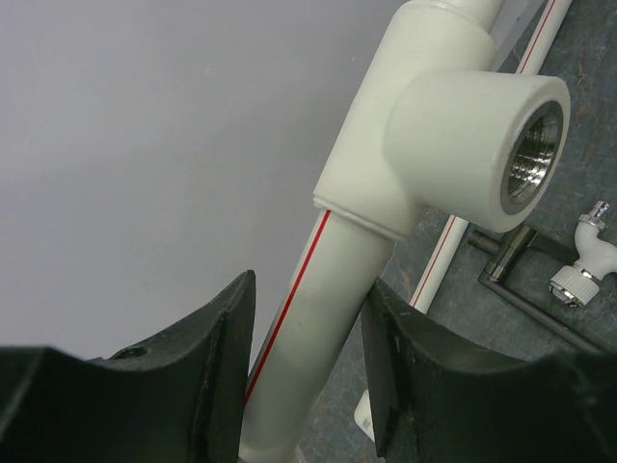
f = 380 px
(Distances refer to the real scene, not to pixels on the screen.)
Point (486, 40) and point (92, 282) sit about 0.458 m from each other.
From the viewpoint of this photo, point (186, 340) is 0.083 m away.
Point (486, 40) sits 0.105 m from the camera.
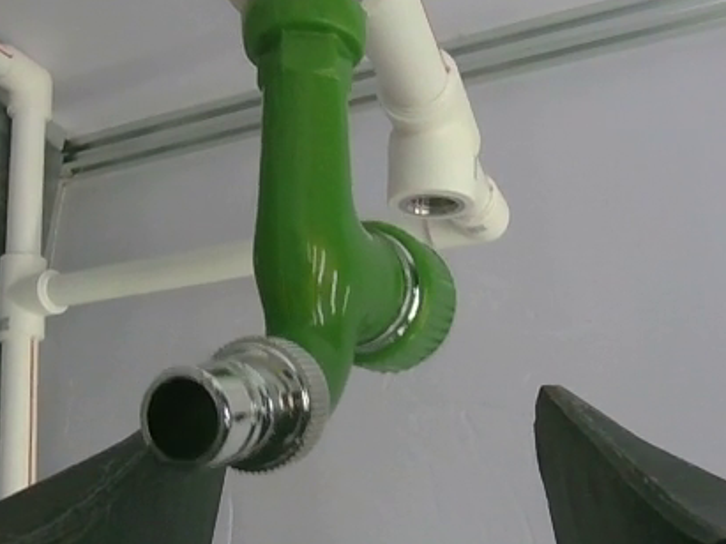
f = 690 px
Point (421, 302) and point (620, 472) sit about 0.080 m from each other.
From the viewpoint of this photo, point (302, 465) is 0.496 m away.
Point (205, 179) sits 0.644 m from the camera.
